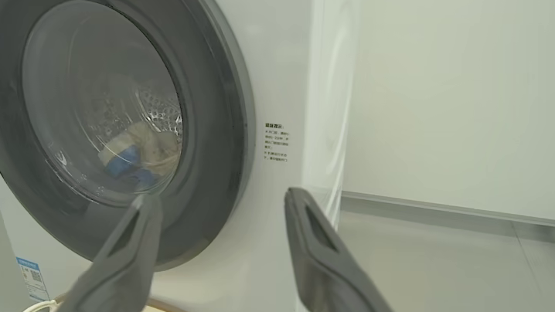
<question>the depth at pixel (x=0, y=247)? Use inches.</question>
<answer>Roughly 39.3 in.</answer>
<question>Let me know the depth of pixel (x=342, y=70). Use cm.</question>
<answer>Roughly 65.9 cm.</answer>
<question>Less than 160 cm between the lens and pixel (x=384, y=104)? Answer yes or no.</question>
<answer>Yes.</answer>
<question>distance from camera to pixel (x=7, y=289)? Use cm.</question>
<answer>Roughly 84.0 cm.</answer>
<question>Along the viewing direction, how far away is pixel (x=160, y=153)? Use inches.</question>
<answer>Roughly 26.3 in.</answer>
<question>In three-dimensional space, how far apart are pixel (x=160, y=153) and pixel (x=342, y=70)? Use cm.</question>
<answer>Roughly 34.1 cm.</answer>
